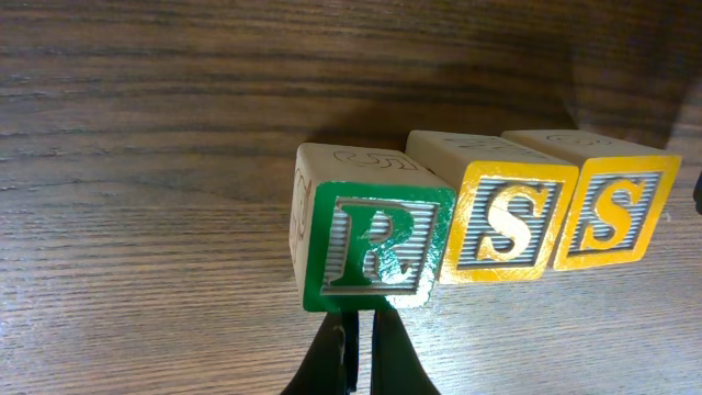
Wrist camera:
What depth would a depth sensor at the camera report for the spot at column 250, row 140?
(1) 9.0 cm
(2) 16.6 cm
1
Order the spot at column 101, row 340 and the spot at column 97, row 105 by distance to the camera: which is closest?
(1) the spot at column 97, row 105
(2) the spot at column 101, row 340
1
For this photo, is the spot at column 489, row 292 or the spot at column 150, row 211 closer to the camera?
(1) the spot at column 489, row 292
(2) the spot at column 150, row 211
2
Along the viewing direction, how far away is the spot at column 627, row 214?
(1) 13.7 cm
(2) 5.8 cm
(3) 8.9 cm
3
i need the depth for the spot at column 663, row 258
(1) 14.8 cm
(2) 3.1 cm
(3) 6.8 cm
1
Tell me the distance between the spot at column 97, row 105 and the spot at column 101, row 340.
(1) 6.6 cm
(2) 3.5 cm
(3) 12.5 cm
1
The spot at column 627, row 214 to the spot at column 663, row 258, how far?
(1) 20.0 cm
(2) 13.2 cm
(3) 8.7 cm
3
